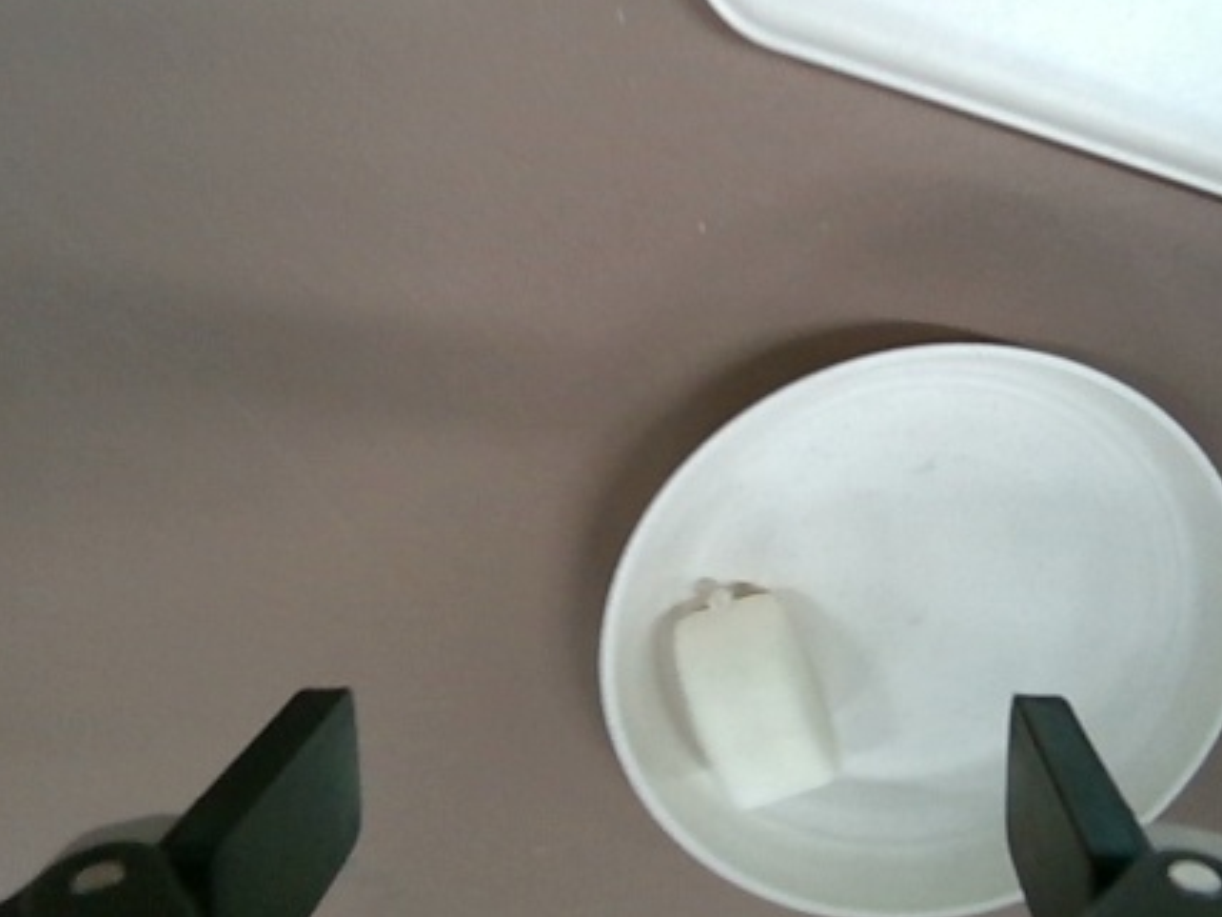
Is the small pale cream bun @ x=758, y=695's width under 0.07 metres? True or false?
true

